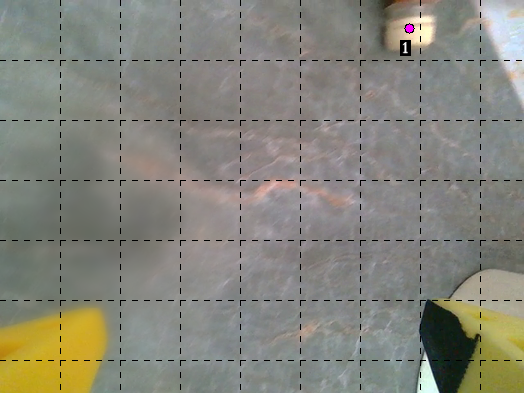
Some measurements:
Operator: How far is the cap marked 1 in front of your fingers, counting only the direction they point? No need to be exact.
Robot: approximately 19 cm
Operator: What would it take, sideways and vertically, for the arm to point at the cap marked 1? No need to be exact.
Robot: right: 10 cm / up: 8 cm
